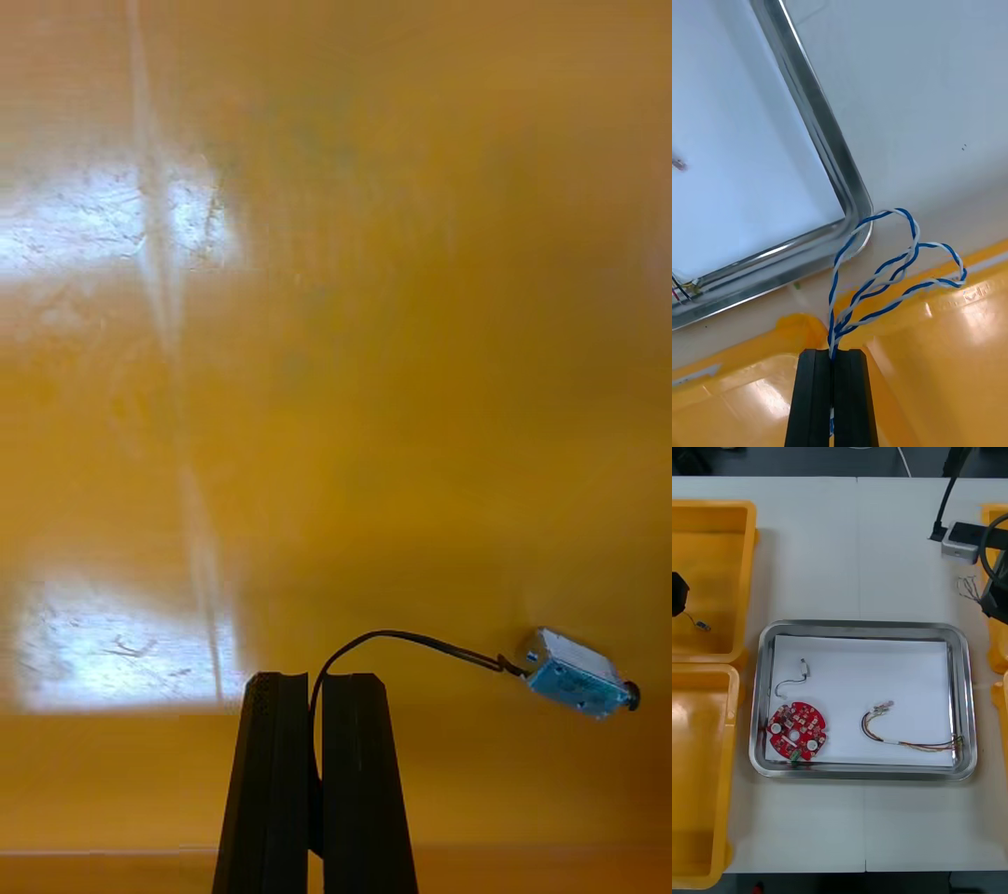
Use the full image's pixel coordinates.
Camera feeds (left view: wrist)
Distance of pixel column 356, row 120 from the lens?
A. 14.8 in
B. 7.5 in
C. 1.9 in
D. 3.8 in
D
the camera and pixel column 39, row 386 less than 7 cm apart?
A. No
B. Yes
A
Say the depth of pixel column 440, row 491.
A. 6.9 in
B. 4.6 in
B
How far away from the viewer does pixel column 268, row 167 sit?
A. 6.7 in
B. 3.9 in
B
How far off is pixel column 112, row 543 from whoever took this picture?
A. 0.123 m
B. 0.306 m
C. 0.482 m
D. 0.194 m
A
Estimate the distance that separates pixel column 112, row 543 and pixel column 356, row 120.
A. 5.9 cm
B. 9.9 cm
B
